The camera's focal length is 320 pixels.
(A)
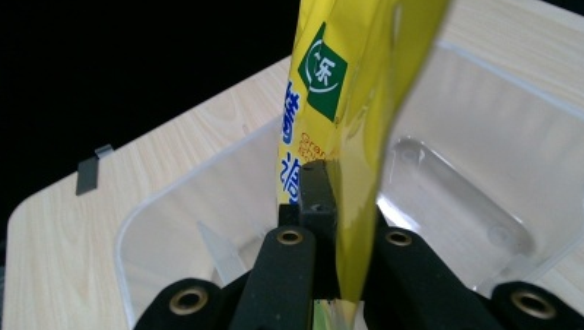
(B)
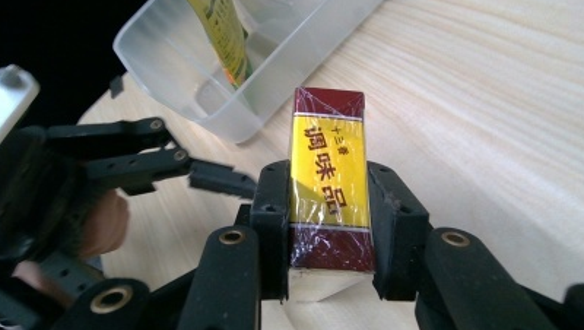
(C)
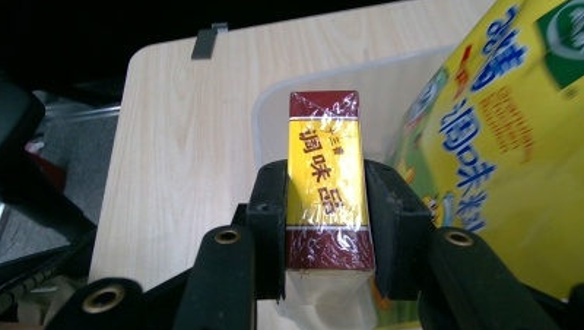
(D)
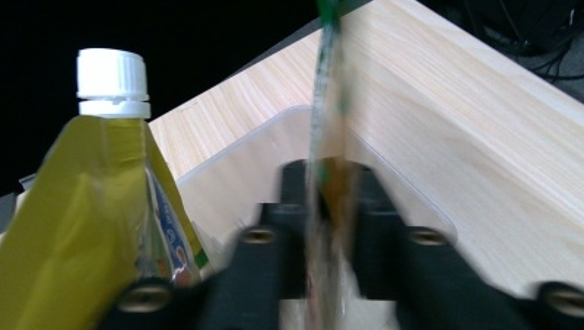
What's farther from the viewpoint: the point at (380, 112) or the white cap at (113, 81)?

the point at (380, 112)

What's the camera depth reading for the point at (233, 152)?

That's 20.5 cm.

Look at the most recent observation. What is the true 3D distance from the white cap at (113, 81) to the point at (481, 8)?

137.9 cm or so.

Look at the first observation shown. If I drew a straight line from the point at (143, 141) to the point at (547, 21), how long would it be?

They're about 44.6 cm apart.

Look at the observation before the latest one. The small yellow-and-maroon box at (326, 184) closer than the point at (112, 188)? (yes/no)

Yes

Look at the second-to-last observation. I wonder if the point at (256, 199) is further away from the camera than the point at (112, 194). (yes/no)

No

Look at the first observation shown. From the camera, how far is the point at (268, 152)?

The camera is 20.8 cm from the point at (268, 152).

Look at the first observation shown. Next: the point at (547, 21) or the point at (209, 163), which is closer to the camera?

It looks like the point at (209, 163) is nearer.

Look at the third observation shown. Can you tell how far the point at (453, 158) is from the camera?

About 12.9 cm.

